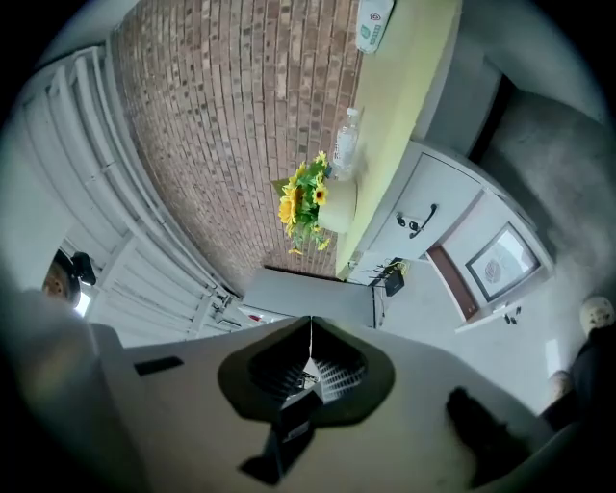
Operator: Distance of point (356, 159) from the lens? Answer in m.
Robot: 0.344 meters
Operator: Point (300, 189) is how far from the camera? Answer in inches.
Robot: 11.1 inches
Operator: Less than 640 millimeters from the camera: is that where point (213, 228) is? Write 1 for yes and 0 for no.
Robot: 0
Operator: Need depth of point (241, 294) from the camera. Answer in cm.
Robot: 332.4 centimeters
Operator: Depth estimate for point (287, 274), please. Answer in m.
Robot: 1.739 meters
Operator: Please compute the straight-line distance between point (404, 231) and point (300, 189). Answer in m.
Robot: 0.287 meters
